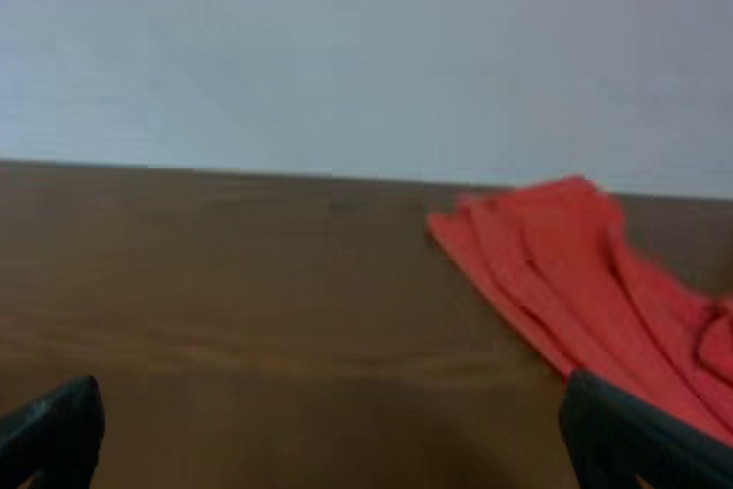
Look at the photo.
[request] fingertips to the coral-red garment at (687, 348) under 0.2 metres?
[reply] No
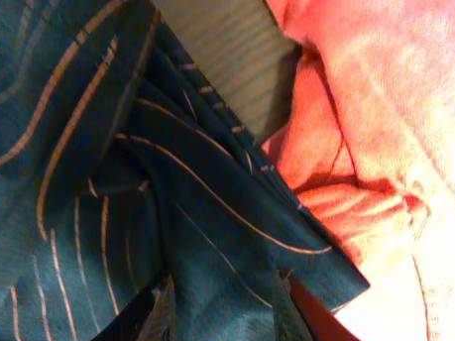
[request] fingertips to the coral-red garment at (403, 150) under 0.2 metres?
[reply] Yes
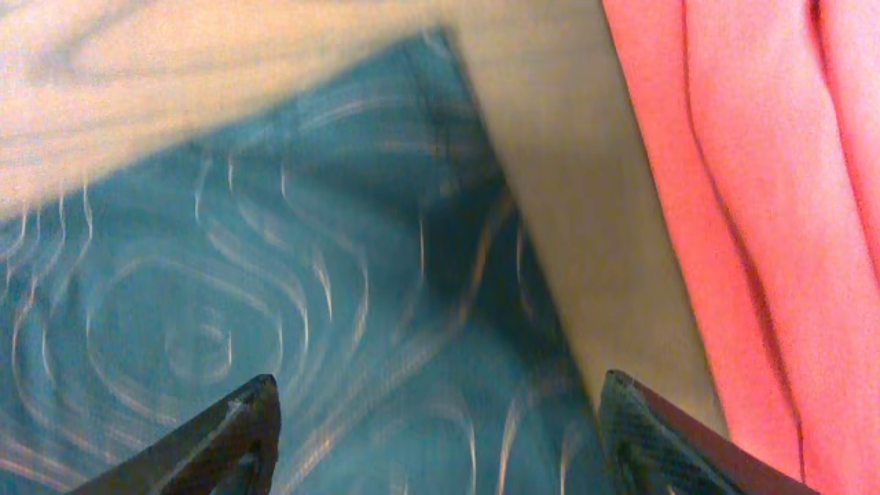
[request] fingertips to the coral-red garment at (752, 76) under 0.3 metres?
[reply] Yes
